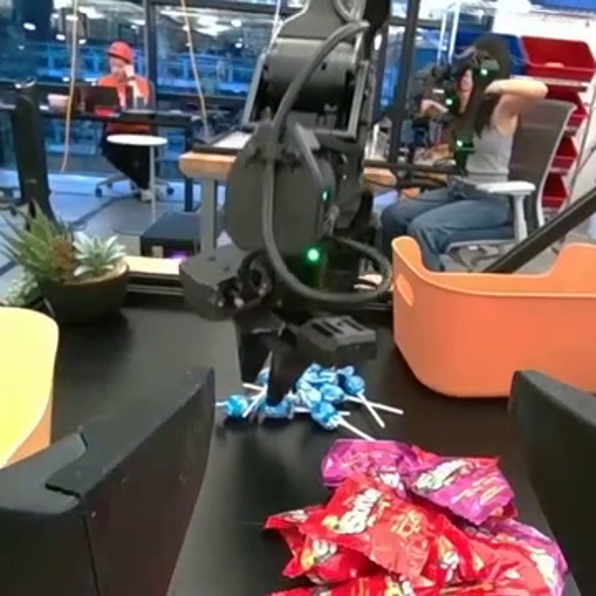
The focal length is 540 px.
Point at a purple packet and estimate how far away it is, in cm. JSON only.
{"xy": [368, 457], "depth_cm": 39.7}
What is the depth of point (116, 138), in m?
3.569
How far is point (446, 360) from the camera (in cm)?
51.2
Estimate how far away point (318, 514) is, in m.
0.326
